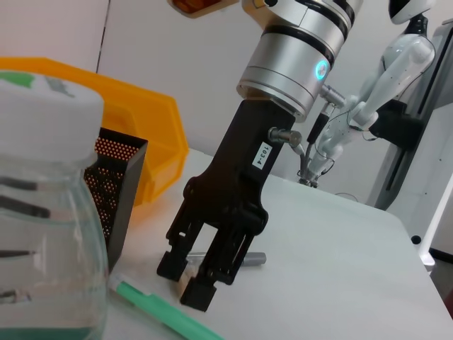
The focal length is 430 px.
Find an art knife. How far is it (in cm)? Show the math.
Location: (163, 311)
Edges: (159, 320), (170, 304)
Size in pixels = √((170 - 159)² + (320 - 304)²) = 19 px
Real size ≈ 1.5 cm
Depth = focal length · real size / size in pixels = 430 · 1.5 / 19 = 33.9 cm
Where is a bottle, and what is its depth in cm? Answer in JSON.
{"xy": [42, 212], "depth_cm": 11.9}
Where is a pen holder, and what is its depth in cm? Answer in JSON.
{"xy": [117, 184], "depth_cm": 30.2}
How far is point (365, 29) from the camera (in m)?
2.280
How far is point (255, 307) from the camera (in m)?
0.368
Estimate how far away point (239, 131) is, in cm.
35.3
